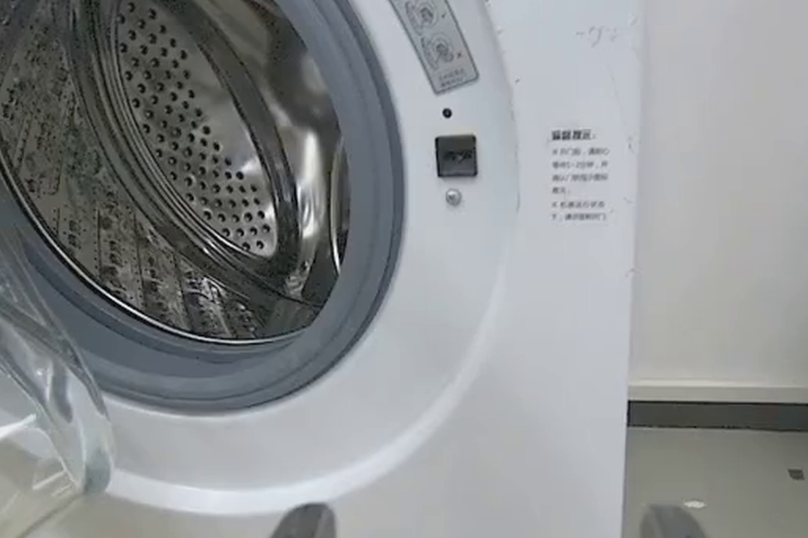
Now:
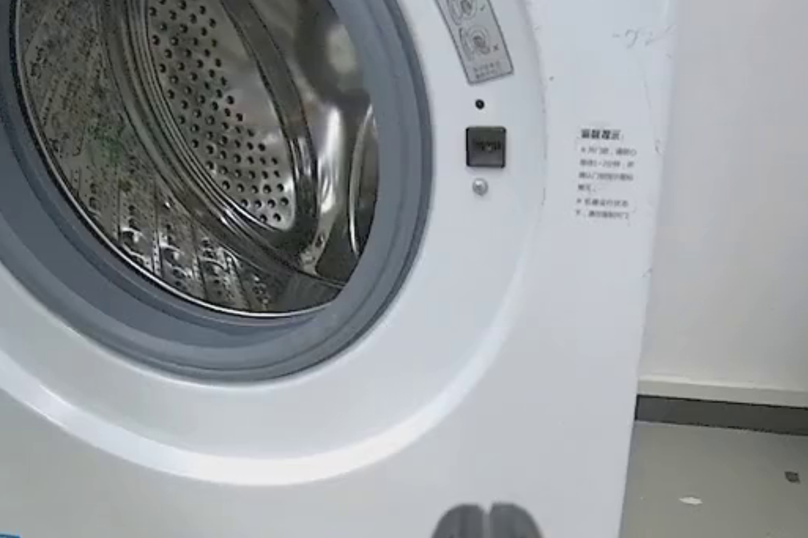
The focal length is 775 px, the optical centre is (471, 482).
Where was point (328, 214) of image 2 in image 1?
[310, 239]
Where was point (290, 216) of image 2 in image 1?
[273, 242]
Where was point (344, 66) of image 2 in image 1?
[316, 90]
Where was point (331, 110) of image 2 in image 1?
[307, 135]
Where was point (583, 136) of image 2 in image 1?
[554, 138]
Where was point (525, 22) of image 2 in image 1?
[486, 25]
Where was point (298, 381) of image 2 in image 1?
[284, 406]
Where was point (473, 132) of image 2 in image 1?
[442, 142]
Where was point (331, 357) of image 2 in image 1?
[316, 379]
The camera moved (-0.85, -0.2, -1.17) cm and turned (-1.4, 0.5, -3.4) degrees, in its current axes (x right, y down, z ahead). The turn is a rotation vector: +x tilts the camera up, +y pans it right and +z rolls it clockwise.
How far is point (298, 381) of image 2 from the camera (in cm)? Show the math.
Match in image 1: (284, 406)
Lens distortion: small
Without the rotation = (284, 406) rotated by (1.4, -0.5, 3.4) degrees = (282, 375)
Parallax in x = 282 − 298 = -16 px
Pixels from centre = 282 − 471 = -189 px
Depth = (focal length × move right − pixels from centre × move ahead) / parallax = (775 × (-0.85) − (-189) × (-1.17)) / (-16) = (-658.75 − 221.13) / (-16) = -879.88 / (-16) = 55.0 cm
